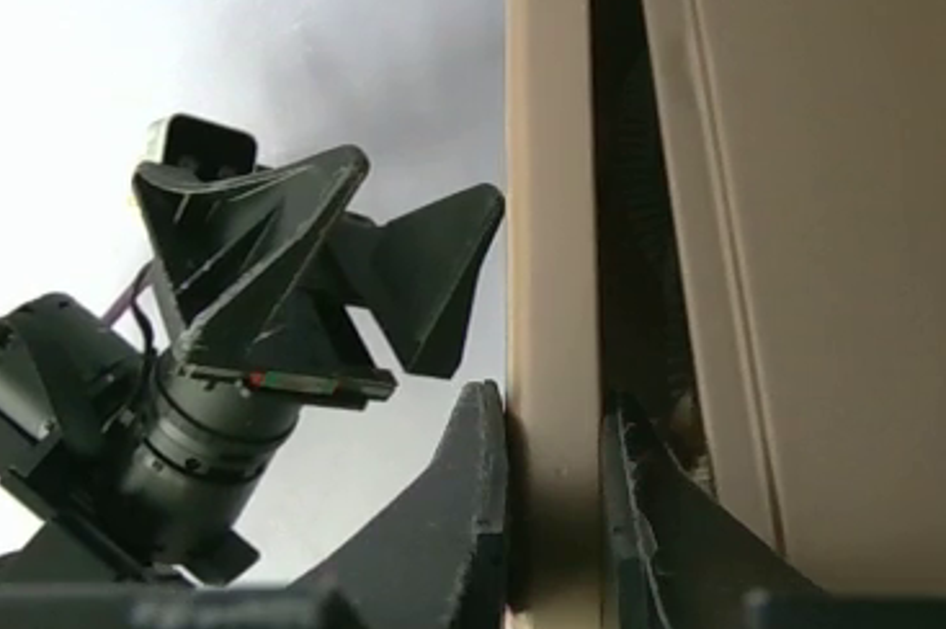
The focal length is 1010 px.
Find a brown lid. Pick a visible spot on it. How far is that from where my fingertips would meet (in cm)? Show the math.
Where the fingertips would meet: pixel (562, 416), depth ≈ 14.9 cm
Brown lid: pixel (545, 42), depth ≈ 14.9 cm
Ahead = object depth − fingertip depth = 14.9 − 14.9 = 0.0 cm
Right of the fingertips ≈ -0.3 cm
Down from the fingertips ≈ -5.5 cm
Distance = √(ahead² + right² + down²) = √(0.0² + (-0.3)² + (-5.5)²) = 5.5 cm
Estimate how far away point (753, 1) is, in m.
0.161
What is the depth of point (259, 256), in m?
0.331
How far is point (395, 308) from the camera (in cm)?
37.7
